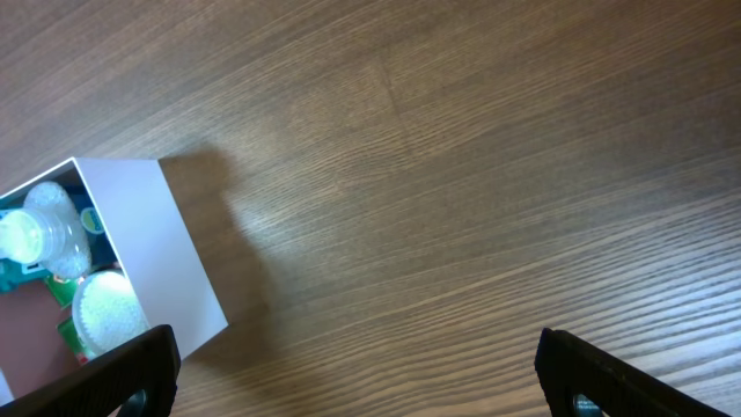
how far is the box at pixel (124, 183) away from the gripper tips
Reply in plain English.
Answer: roughly 33.4 cm
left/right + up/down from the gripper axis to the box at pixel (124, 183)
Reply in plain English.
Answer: It's 22.2 cm to the left and 5.0 cm down.
